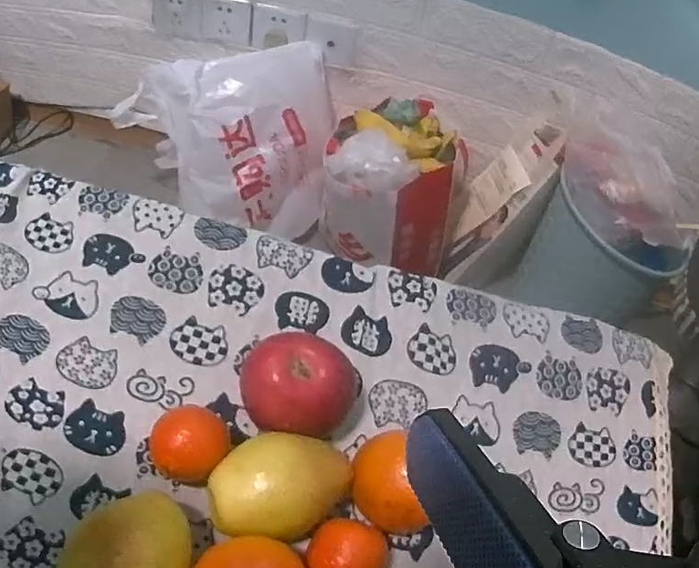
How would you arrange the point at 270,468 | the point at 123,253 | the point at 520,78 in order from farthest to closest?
the point at 520,78, the point at 123,253, the point at 270,468

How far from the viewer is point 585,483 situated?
0.37 metres

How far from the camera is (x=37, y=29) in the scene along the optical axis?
0.85 metres

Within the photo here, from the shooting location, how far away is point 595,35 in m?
0.72

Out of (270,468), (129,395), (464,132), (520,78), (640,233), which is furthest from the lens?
(464,132)

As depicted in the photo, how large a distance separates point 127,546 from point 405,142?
627mm

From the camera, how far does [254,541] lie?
0.27m

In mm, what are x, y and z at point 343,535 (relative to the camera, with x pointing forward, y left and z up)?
(293, -4, -138)

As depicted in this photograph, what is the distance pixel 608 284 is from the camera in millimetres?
712

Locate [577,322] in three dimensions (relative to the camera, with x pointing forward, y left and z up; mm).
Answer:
(440, -192, -32)

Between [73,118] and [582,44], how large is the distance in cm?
94.6

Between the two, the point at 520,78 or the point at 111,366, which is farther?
the point at 520,78

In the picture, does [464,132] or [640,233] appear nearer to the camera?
[640,233]

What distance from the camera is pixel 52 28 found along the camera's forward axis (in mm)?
846

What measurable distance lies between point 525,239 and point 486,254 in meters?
0.07

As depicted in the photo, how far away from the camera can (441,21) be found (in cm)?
75.6

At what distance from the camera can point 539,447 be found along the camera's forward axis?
387 mm

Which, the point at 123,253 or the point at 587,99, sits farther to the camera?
the point at 587,99

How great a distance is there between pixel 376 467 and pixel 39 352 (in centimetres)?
23.5

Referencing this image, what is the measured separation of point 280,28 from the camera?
807 mm

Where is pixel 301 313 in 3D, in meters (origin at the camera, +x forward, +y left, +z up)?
(0.406, 0.034, -0.021)

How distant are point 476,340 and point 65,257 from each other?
31.6cm

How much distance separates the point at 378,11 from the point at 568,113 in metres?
0.31
